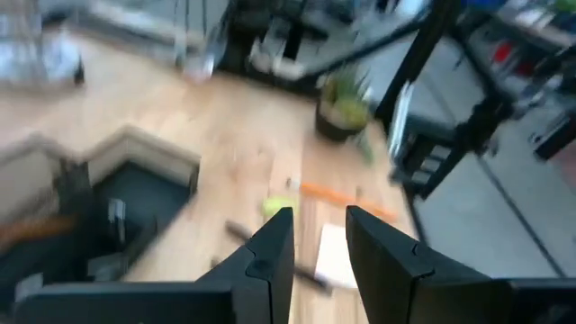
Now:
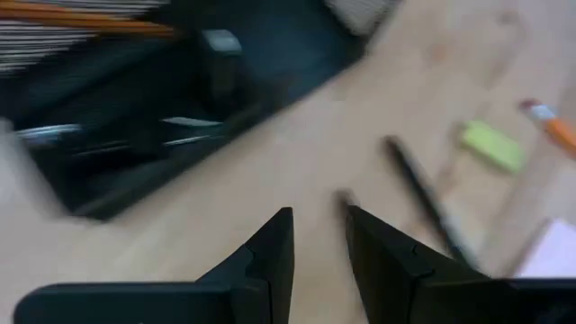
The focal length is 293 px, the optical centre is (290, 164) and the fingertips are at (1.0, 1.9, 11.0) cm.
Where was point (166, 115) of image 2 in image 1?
[87, 260]
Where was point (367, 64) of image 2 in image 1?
[198, 196]
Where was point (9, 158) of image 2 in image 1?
out of view
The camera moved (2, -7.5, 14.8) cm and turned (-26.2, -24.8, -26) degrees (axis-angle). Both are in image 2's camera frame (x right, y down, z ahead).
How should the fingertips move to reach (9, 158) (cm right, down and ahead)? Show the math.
Match in image 1: out of view, so can't triangulate
Estimated depth ≈ 15.8 cm
Right of the camera ≈ -15.4 cm
Down from the camera ≈ -0.3 cm
From the fingertips = (right, down, depth) − fingertips = (-15.4, -0.3, 15.8) − (1.0, 1.9, 11.0) = (-16.4, -2.2, 4.8) cm
Would closing now pinch that exact spot? no
